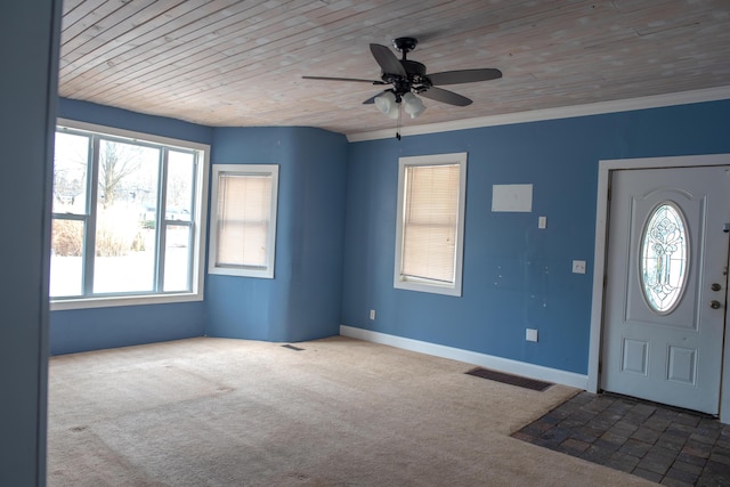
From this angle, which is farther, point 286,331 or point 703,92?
point 286,331

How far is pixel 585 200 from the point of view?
4488 mm

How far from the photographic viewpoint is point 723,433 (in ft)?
11.8

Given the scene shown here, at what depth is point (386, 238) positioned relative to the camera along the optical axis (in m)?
5.99

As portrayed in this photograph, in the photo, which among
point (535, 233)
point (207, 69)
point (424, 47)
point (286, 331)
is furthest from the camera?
point (286, 331)

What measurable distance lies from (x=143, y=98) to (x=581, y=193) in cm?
422

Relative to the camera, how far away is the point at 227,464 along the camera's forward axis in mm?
2793

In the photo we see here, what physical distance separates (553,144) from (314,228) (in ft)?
9.38

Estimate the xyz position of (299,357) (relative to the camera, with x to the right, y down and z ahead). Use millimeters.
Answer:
(-684, 1190, 5191)

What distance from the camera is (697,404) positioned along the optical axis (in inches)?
156

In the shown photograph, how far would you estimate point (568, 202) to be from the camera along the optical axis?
15.1 feet

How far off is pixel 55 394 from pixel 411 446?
2.71 metres

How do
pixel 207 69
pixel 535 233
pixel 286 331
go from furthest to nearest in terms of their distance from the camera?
pixel 286 331
pixel 535 233
pixel 207 69

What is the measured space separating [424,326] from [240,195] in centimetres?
268

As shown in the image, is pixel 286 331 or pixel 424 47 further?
pixel 286 331

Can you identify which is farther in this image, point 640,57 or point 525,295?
point 525,295

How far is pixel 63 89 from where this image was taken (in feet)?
15.0

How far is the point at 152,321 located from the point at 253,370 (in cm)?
163

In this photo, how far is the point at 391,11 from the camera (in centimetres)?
267

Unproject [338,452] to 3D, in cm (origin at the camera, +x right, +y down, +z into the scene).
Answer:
(-16, 126, 301)

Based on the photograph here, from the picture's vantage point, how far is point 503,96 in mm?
4262

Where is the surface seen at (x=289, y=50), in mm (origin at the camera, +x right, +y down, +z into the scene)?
(-508, -1291, 3332)

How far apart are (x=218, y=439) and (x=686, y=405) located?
362cm
